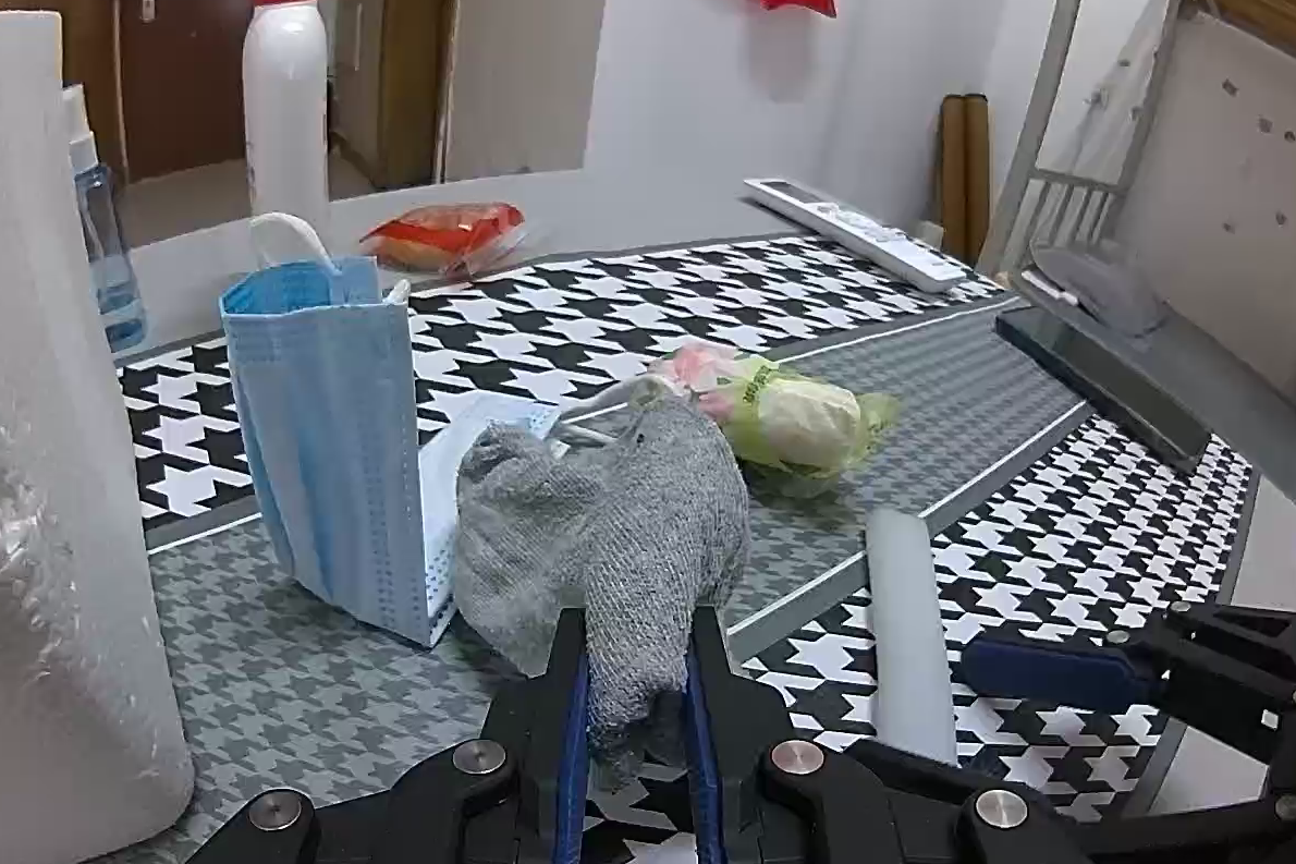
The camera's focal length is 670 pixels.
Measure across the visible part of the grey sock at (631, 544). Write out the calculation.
True span ≈ 6.5 cm
Edge pixels: (498, 654), (735, 459)
Span in the image = √((735 − 498)² + (654 − 459)²) = 307 px
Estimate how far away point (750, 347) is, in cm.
31.6
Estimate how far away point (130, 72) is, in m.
2.224
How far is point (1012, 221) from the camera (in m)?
1.227
